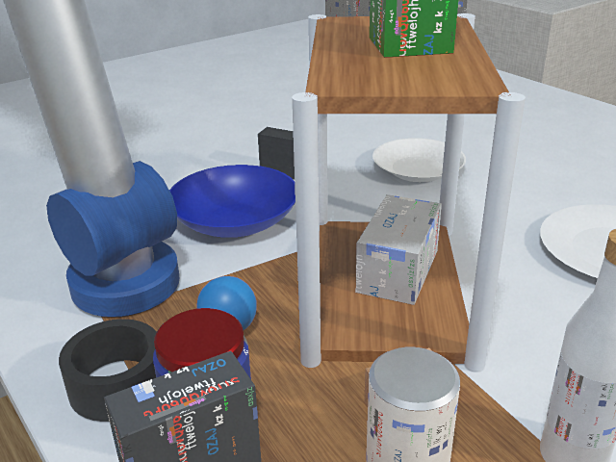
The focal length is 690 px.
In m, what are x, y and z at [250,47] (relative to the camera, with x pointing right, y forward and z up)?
(-0.146, 1.753, 0.468)

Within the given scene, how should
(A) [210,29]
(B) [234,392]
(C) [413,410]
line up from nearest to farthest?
(B) [234,392]
(C) [413,410]
(A) [210,29]

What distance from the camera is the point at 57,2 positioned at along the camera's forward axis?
0.69 metres

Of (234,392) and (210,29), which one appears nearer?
(234,392)

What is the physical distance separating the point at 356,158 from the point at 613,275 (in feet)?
2.29

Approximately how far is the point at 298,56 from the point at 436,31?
1051 millimetres

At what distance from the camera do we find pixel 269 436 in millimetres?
651

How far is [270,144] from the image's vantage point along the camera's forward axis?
1.10 metres

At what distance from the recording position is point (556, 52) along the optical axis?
1.91 metres

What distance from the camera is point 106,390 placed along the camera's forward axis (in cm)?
65.1

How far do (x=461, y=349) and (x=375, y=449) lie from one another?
0.623 ft

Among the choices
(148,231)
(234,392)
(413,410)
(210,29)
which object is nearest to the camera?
(234,392)

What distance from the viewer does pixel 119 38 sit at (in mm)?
1673

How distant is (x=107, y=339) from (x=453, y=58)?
1.500ft

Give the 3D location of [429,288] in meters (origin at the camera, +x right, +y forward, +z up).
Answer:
(0.146, 0.823, -0.069)

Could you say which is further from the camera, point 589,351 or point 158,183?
point 158,183

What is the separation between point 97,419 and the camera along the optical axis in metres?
0.67

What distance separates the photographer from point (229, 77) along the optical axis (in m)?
1.56

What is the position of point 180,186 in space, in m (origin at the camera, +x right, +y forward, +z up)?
(-0.189, 1.016, 0.066)

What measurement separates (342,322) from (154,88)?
36.38 inches

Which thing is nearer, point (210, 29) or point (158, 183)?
point (158, 183)

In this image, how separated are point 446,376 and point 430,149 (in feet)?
2.20

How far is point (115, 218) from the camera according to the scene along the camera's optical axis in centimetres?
76.1
